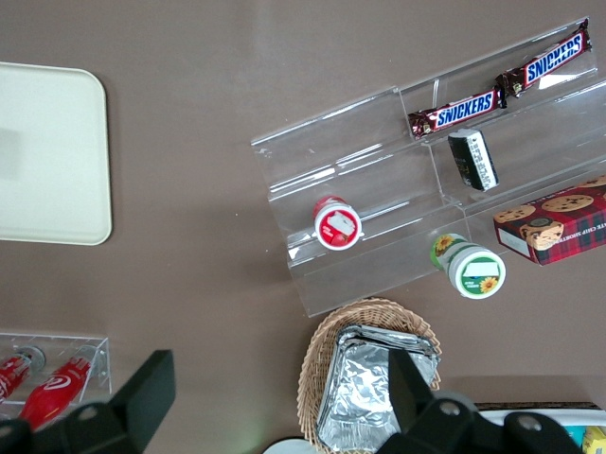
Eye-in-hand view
Distance of the spot at pixel (222, 201) from the lens? Report lengths in millimeters.
589 millimetres

What's the camera's distance to the spot at pixel (247, 340)? Report lengths in millimeters.
646 millimetres

What's the z-distance of the spot at pixel (273, 130) from the camera? Report lengths in millimeters.
561 millimetres

Checking: how far is the spot at pixel (211, 360) from my camera right now? Report lengths in millimeters.
653 millimetres

Does the camera see the spot at pixel (130, 245) from a shorter distance than the spot at pixel (460, 119)?
no

Distance of the spot at pixel (529, 312) from the lens? Report lengths in millimeters.
644 millimetres

Give me the direct distance from the spot at pixel (247, 340) to the spot at pixel (130, 245). Report lengths in millimeters.
248 millimetres

How far does the spot at pixel (222, 201) sit from the spot at pixel (211, 360)? Report lengths in millimeters.
282 millimetres

